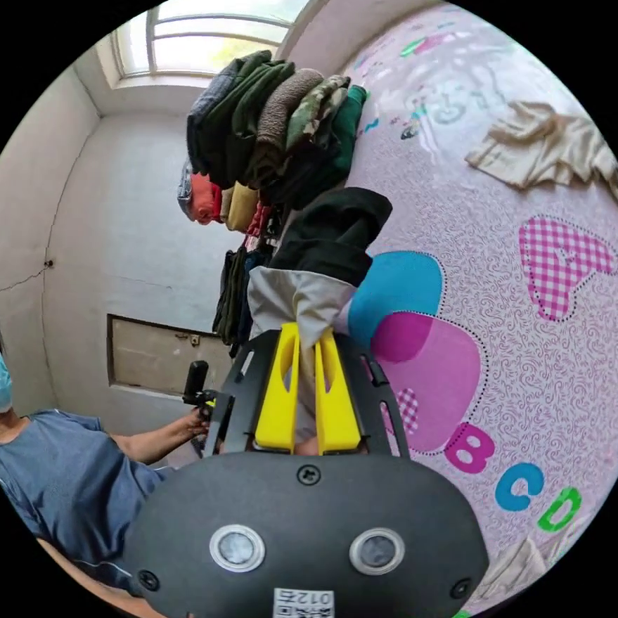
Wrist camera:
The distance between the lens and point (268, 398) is 7 centimetres.
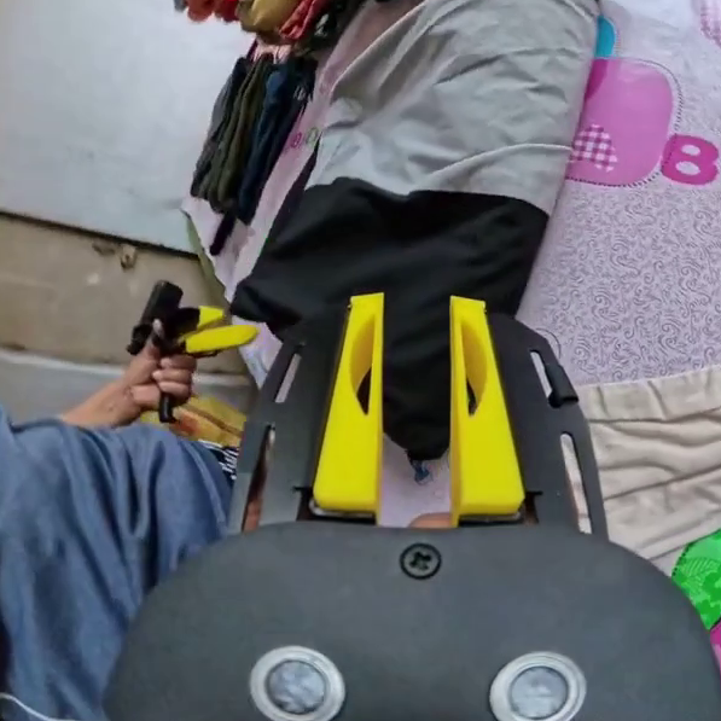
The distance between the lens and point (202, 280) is 241 centimetres.
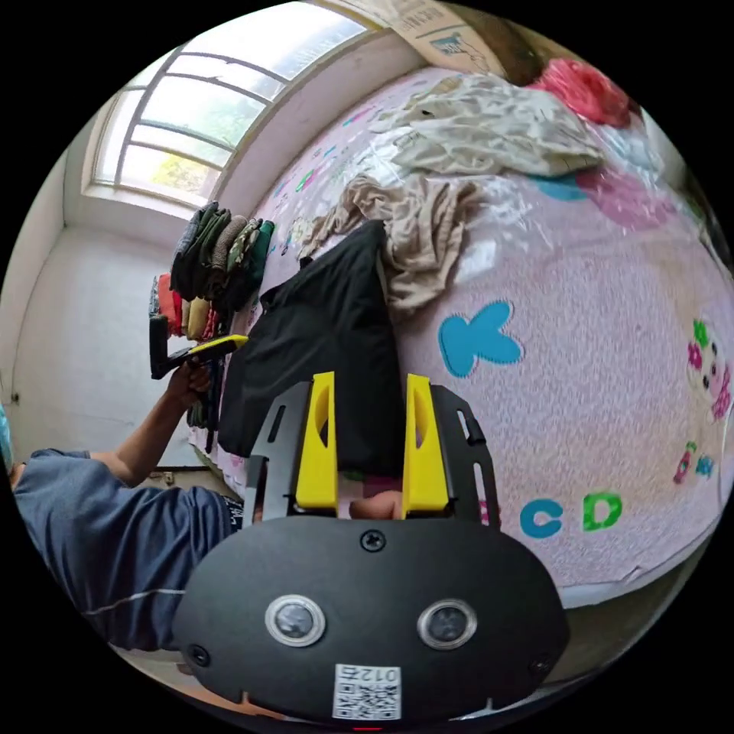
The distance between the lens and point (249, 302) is 96 centimetres.
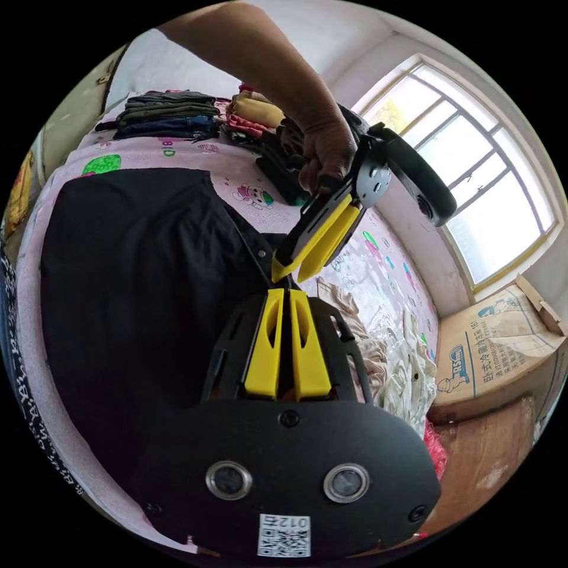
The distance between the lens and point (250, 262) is 33 centimetres.
